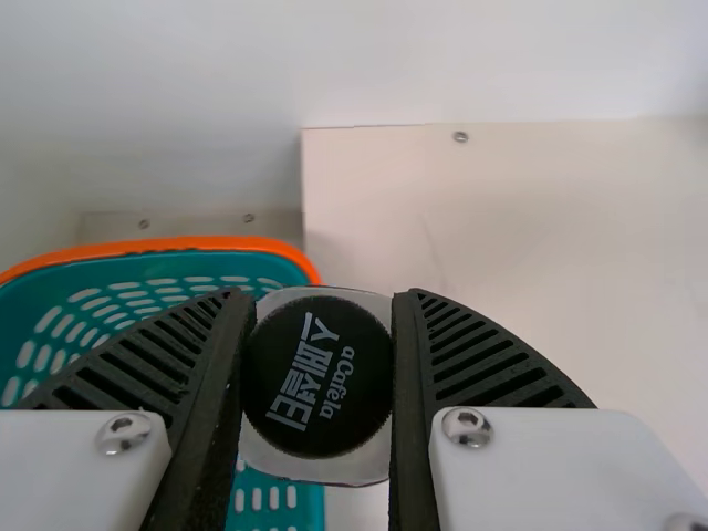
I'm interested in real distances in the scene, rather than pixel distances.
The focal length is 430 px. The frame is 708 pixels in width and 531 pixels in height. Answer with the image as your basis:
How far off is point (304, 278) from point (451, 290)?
0.138 meters

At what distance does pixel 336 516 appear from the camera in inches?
12.62

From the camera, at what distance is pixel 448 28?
14.29 inches

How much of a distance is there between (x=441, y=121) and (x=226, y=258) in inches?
10.56

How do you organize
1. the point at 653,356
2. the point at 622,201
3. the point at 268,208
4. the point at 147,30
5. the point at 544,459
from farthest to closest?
1. the point at 268,208
2. the point at 622,201
3. the point at 653,356
4. the point at 147,30
5. the point at 544,459

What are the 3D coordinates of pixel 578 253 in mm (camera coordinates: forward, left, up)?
(412, -215, 5)

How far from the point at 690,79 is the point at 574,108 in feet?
0.356

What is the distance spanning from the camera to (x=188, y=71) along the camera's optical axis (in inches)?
15.09

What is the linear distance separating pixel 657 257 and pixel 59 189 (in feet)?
2.141

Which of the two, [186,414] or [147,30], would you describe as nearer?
[186,414]

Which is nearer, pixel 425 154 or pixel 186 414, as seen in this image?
pixel 186 414

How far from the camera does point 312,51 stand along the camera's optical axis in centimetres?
37.5

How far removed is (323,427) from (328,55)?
0.357 m

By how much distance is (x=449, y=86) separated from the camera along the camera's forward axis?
421 millimetres

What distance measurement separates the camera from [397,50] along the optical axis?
14.94 inches

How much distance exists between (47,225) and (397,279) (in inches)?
15.97

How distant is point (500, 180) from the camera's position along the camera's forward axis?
1.453 ft

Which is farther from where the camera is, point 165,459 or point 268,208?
point 268,208

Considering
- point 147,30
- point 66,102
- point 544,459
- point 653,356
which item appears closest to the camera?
point 544,459

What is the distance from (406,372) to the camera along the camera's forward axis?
0.089 m

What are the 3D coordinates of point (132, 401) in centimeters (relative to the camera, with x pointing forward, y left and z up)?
(8.0, 4.1, -2.7)

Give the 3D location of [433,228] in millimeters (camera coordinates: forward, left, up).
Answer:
(419, -76, 30)

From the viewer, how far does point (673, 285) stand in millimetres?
401
